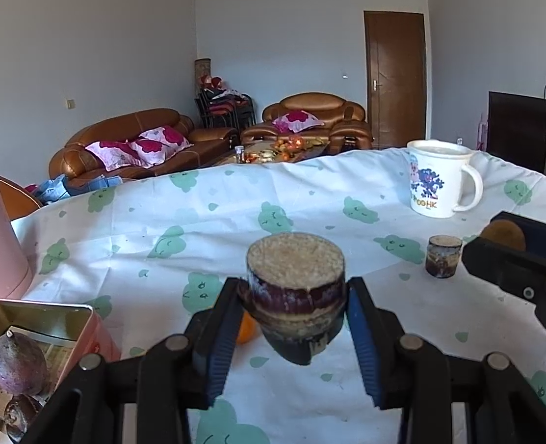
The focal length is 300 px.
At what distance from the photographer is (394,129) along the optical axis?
3.943m

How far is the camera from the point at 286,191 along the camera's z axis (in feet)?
1.401

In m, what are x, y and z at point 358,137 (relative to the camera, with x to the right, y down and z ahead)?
(0.956, -0.947, 3.173)

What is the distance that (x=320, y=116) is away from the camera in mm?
3590

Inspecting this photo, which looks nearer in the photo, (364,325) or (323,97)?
(364,325)

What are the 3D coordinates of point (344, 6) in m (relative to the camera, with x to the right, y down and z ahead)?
(0.958, -3.052, 3.363)

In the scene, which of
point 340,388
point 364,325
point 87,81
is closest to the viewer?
point 364,325

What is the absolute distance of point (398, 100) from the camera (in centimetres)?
376.5

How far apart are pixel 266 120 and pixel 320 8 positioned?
1.887 meters

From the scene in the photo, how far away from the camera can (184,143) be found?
300.2 cm

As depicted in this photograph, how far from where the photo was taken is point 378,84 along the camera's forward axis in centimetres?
374.2

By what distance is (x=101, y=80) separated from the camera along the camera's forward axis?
2.529 meters

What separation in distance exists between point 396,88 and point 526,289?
4.418 metres

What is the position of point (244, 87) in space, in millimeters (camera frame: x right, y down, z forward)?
(-462, -2016, 4205)

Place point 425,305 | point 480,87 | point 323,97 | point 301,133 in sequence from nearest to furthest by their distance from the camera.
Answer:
1. point 425,305
2. point 480,87
3. point 301,133
4. point 323,97

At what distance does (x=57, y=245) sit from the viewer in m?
0.342

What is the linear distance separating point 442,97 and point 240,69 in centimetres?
293.5

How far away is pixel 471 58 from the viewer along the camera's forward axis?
2123mm

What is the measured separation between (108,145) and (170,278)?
235.2 centimetres

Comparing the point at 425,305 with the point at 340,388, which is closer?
the point at 340,388

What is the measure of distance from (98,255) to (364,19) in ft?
14.603

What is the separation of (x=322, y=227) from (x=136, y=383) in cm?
33.3

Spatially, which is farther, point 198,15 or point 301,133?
point 198,15
